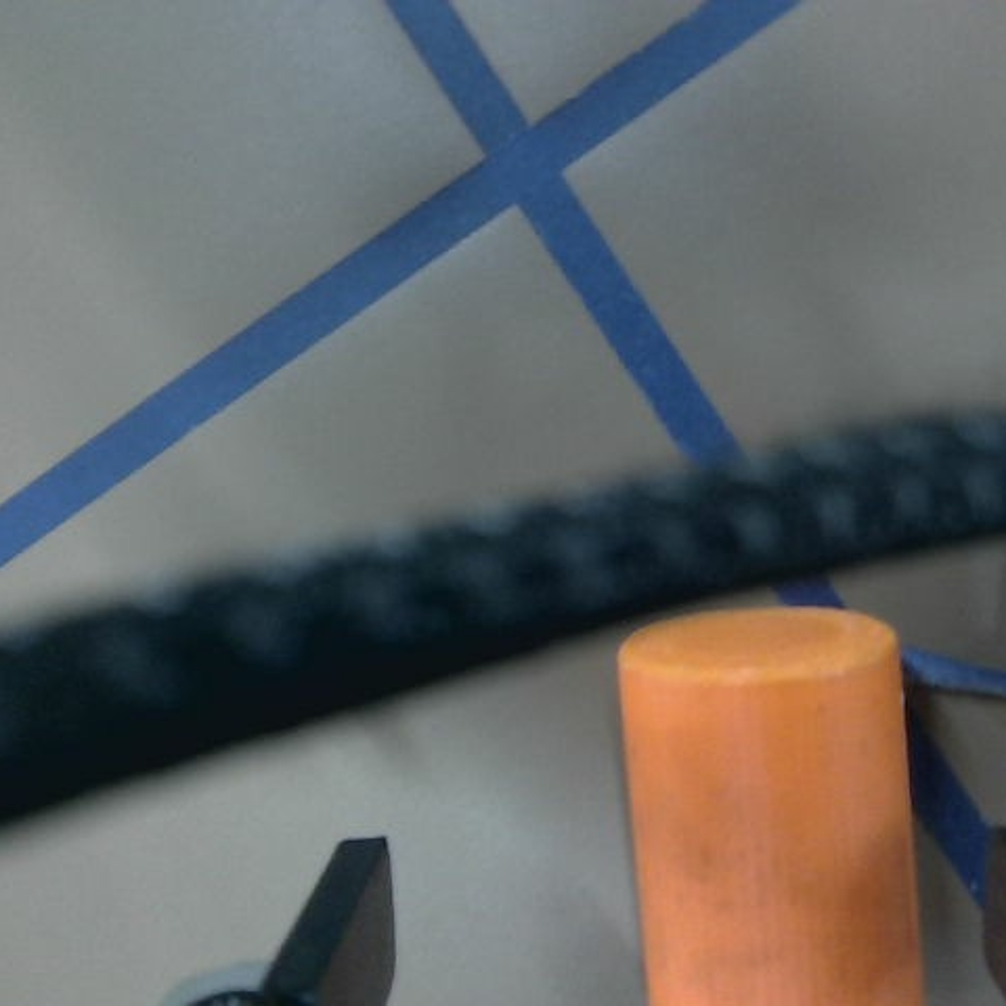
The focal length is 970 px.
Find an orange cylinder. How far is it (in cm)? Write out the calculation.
Location: (763, 738)
Edges: (633, 822), (909, 801)
Size in the image = sqrt((909 - 633)^2 + (822 - 801)^2) = 277 px
Actual size ≈ 4.4 cm
Distance = focal length * actual size / size in the image = 970 * 4.4 / 277 = 15.4 cm
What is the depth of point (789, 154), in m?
0.177
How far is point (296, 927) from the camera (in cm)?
12.0
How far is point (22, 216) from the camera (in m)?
0.186
